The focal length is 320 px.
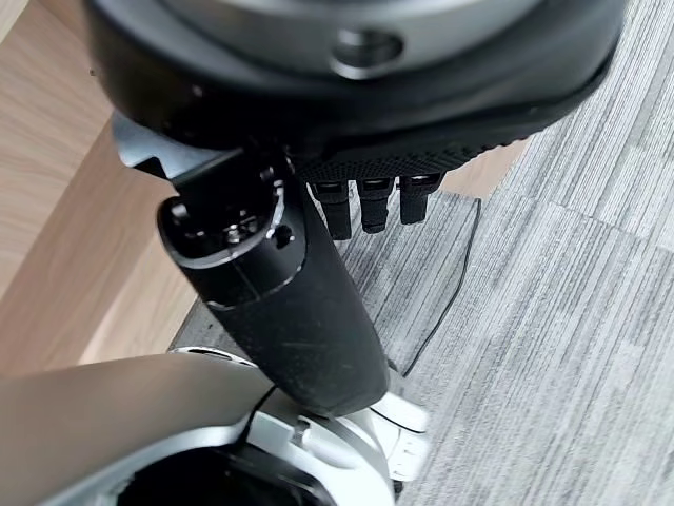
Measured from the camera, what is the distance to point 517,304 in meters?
0.484

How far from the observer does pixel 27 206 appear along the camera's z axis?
51.0cm

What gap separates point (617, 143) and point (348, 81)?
65.1 centimetres

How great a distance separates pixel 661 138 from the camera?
0.482 m

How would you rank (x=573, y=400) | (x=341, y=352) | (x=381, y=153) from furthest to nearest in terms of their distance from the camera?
(x=573, y=400)
(x=341, y=352)
(x=381, y=153)

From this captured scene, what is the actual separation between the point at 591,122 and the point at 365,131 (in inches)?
25.22

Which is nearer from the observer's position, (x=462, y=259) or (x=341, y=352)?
(x=341, y=352)

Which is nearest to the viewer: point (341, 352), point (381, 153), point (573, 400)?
point (381, 153)

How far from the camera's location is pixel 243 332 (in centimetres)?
7.4

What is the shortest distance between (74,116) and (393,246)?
1.844ft

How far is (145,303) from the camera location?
18.03 inches

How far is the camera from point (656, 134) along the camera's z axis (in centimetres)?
48.4

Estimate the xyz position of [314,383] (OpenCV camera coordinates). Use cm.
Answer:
(-0.6, 3.3, 8.7)

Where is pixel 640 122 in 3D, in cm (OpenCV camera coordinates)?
(47.4, -21.7, 49.2)

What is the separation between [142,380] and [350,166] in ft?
0.268

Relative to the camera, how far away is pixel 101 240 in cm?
49.2

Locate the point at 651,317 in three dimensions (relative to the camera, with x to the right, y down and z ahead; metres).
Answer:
(0.444, 0.078, 0.447)

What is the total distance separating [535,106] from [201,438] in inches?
3.31

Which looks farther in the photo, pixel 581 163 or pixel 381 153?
pixel 581 163

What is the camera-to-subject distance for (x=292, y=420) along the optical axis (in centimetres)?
10.1

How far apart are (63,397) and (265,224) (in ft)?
0.252

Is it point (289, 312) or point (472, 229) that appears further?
point (472, 229)

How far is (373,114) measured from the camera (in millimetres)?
49
